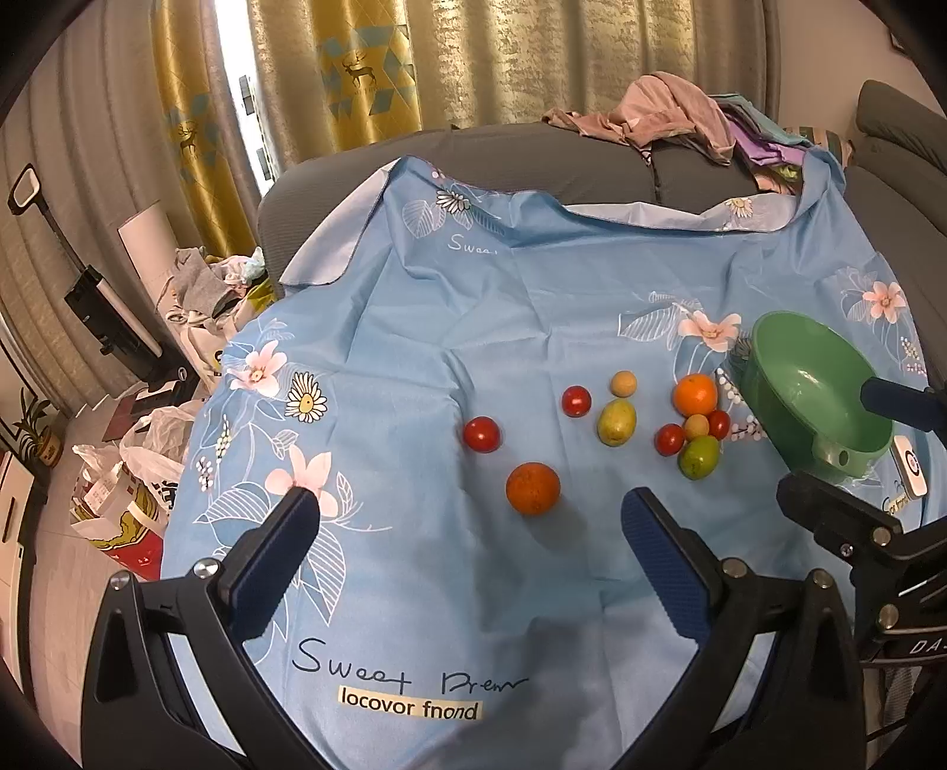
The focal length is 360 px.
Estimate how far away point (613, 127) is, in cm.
55.0
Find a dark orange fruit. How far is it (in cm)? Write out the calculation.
Position in the image: (532, 487)
Edges: (505, 489), (560, 489)
Size in pixels = 560 − 505 = 55 px
Real size ≈ 4.1 cm
Depth = focal length × real size / size in pixels = 360 × 4.1 / 55 = 26.8 cm
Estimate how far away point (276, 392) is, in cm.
38.9
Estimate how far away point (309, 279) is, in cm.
58.0
